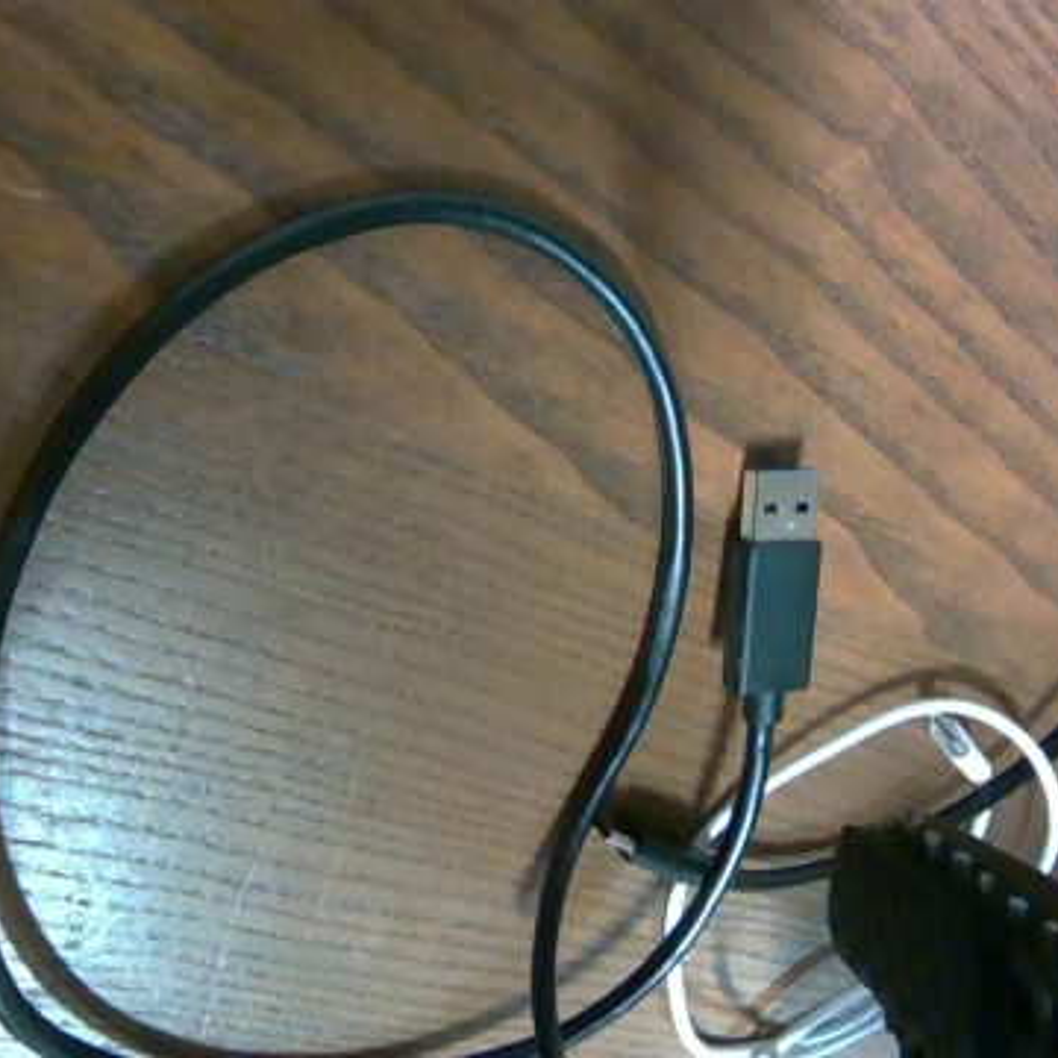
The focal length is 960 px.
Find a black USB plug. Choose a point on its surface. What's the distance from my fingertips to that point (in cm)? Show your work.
Where the fingertips would meet: pixel (394, 869), depth ≈ 9.5 cm
Black USB plug: pixel (777, 548), depth ≈ 16.4 cm
Forward = object depth - fingertip depth = 16.4 - 9.5 = 6.9 cm
Right of the fingertips ≈ 6.5 cm
Down from the fingertips ≈ -3.1 cm
Distance = sqrt(forward^2 + right^2 + down^2) = sqrt(6.9^2 + 6.5^2 + (-3.1)^2) = 10.0 cm
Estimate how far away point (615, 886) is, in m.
0.19
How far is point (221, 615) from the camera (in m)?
0.14
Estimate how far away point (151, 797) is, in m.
0.15
